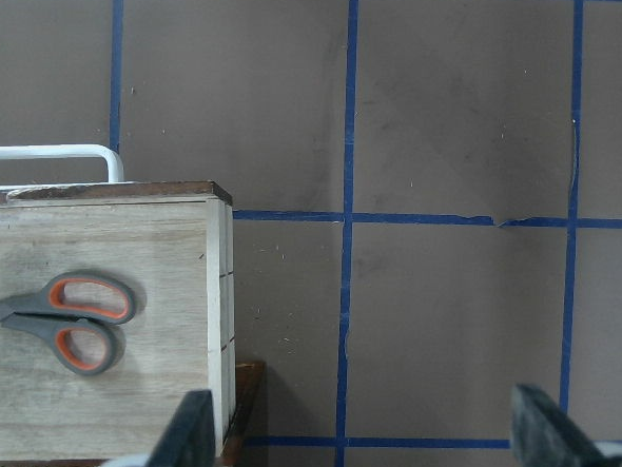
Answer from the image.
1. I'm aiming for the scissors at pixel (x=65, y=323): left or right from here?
left
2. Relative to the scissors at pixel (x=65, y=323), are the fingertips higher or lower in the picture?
lower
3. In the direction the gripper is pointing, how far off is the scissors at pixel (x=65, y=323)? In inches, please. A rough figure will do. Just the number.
8
